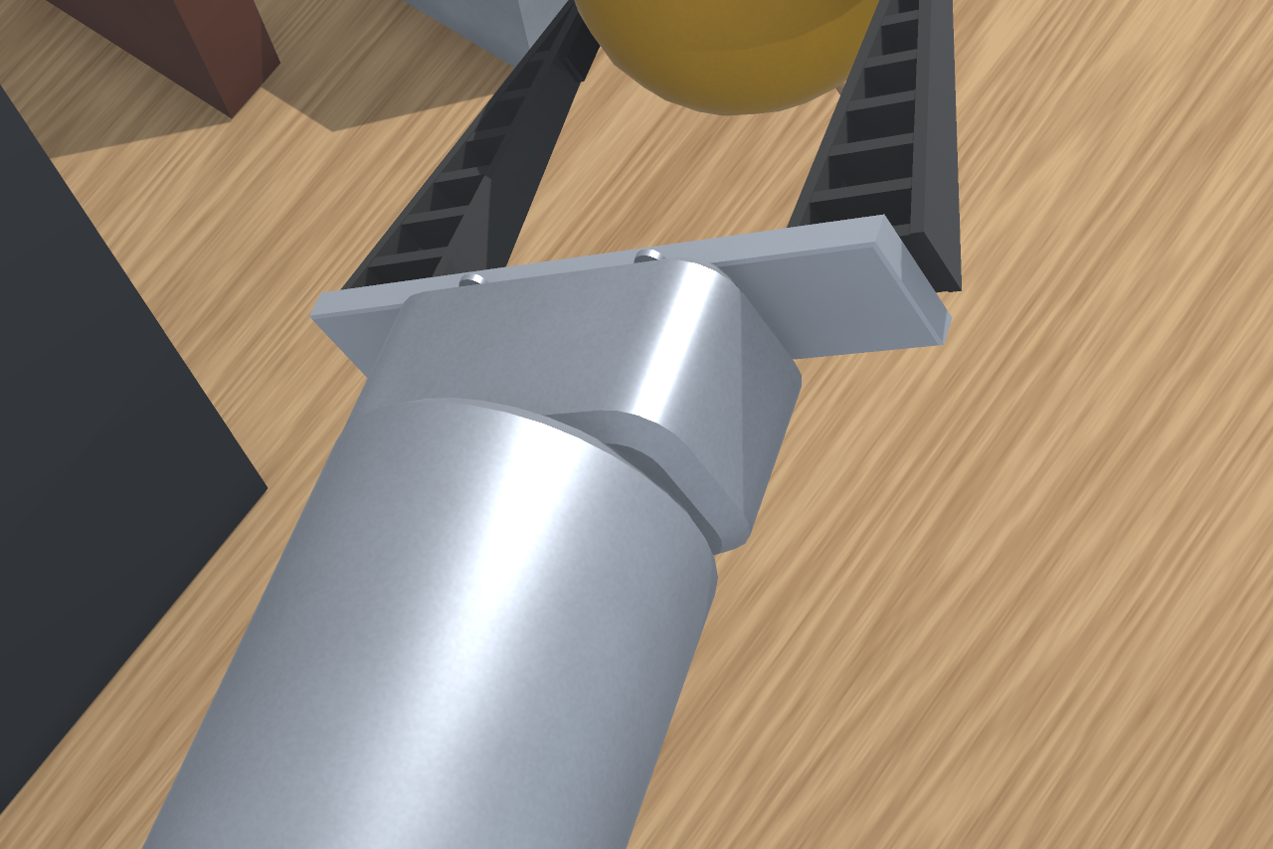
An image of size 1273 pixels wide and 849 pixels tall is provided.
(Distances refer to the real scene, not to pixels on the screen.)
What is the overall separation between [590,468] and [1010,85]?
128.5 cm

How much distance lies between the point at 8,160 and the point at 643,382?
2.577ft

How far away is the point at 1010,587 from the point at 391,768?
1.154m

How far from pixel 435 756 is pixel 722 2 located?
0.472 feet

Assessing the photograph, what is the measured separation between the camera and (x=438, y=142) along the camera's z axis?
1.550 metres

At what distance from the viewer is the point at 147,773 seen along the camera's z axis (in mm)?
1390

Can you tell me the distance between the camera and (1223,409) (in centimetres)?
142.5

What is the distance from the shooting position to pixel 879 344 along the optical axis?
321 millimetres

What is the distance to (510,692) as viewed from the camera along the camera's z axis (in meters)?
0.278

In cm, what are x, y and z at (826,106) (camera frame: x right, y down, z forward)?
(13.3, -22.2, 153.5)

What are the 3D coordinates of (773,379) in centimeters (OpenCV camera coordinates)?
(2.0, -0.7, 32.1)

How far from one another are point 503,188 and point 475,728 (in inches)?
5.10

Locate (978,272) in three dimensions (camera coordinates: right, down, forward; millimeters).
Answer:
(230, -102, 1476)

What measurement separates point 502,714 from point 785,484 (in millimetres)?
1159

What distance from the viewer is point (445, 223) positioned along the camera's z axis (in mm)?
376

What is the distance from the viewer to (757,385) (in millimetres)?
317

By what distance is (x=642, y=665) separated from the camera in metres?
0.294

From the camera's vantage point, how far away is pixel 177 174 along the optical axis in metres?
1.557

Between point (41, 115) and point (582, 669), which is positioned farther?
point (41, 115)

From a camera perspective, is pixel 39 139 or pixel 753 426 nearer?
pixel 753 426

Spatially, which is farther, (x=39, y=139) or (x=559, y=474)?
(x=39, y=139)

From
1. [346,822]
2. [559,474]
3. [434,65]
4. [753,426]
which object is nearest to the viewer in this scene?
[346,822]

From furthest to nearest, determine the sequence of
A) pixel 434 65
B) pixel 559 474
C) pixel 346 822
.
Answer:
pixel 434 65 > pixel 559 474 > pixel 346 822
